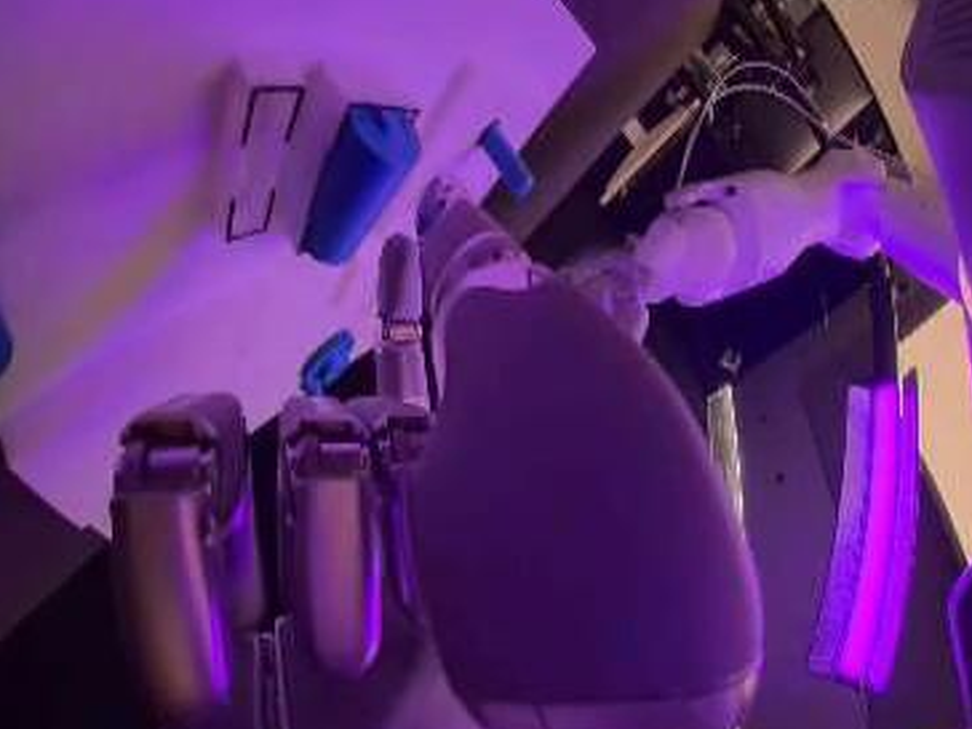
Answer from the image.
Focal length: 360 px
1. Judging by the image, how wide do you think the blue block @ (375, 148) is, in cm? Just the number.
2.8
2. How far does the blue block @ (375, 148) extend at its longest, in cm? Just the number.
6.1
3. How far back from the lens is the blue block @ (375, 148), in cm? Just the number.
12.0
